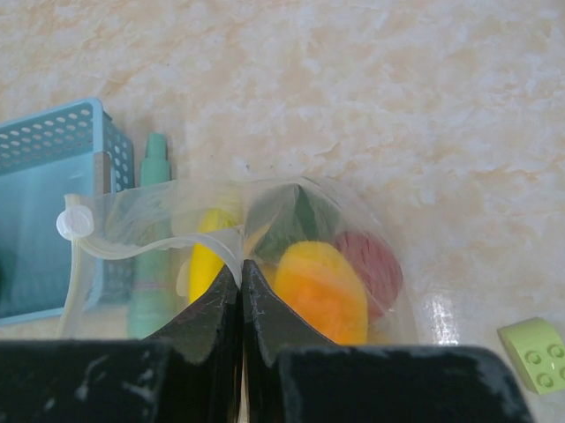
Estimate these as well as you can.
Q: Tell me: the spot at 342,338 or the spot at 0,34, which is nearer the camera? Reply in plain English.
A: Between the spot at 342,338 and the spot at 0,34, the one closer to the camera is the spot at 342,338.
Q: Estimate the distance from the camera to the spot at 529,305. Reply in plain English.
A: The estimated depth of the spot at 529,305 from the camera is 323 mm.
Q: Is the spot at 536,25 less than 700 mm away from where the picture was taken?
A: yes
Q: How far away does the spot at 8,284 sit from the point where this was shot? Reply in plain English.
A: From the viewpoint of this photo, the spot at 8,284 is 419 mm away.
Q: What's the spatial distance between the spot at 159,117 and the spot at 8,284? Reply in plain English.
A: The Euclidean distance from the spot at 159,117 to the spot at 8,284 measures 265 mm.
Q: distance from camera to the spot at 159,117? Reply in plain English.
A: The depth of the spot at 159,117 is 444 mm.
